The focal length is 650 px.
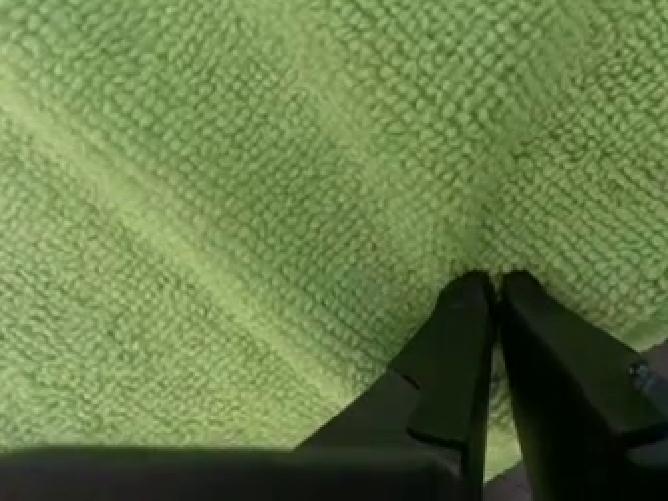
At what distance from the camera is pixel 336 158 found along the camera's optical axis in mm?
100

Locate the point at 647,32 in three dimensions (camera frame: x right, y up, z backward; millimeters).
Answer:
(43, 30, -82)

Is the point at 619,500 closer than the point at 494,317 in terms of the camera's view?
Yes

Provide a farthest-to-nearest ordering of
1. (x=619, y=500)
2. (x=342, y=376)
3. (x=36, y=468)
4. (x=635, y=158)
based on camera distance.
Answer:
(x=342, y=376)
(x=635, y=158)
(x=619, y=500)
(x=36, y=468)

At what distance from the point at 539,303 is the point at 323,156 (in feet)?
0.130

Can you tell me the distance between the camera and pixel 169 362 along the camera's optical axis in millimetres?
121

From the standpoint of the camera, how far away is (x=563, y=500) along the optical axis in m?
0.077

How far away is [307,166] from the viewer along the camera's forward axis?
0.102 metres

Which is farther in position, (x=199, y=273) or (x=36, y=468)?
(x=199, y=273)

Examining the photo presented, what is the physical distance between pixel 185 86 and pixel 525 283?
0.060 metres

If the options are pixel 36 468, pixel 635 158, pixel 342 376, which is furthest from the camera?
pixel 342 376

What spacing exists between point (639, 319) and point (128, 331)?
0.287 ft

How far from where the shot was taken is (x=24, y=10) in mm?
97

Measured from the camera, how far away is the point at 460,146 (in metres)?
0.092

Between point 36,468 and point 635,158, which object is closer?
point 36,468

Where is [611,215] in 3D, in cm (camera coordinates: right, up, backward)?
(4.2, 0.5, -9.2)

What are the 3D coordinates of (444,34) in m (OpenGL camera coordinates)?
(0.015, 0.030, -0.086)

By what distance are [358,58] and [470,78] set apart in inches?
0.63

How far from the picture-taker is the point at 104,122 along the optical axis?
10.2 cm

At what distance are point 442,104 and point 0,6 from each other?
0.210ft

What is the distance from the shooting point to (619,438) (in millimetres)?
58

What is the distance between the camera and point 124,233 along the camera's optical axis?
115 mm
